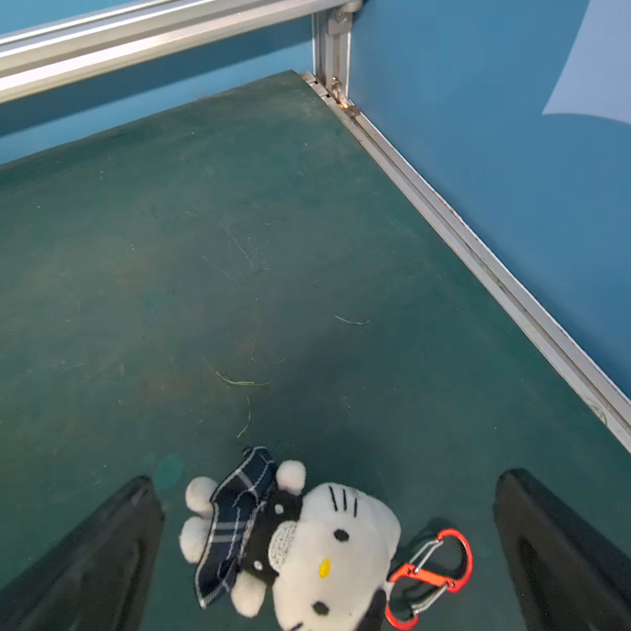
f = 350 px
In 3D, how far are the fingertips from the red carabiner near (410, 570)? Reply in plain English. The straight-line distance between the gripper tips and the red carabiner near (410, 570) is 12.6 cm.
